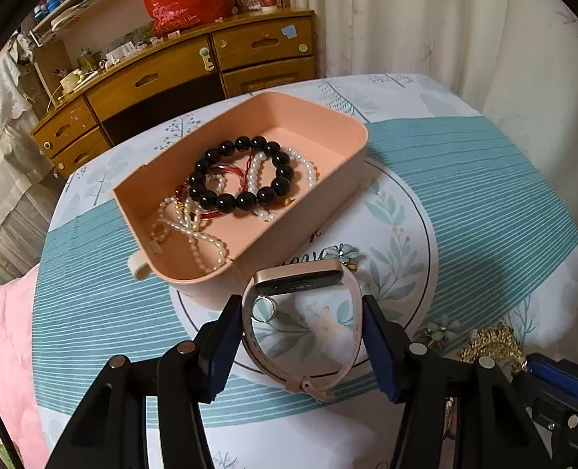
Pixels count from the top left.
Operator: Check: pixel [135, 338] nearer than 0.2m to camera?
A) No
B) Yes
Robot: B)
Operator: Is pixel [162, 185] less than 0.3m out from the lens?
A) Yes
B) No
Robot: A)
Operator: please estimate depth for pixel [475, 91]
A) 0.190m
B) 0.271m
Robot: B)
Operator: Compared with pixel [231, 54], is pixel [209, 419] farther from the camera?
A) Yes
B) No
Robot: B)
